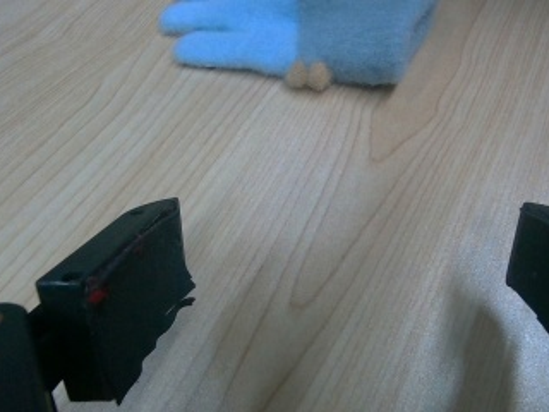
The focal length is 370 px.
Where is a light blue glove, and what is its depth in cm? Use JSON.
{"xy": [316, 42], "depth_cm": 14.9}
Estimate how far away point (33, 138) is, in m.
0.156
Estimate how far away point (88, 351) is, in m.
0.062
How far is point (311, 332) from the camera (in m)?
0.106
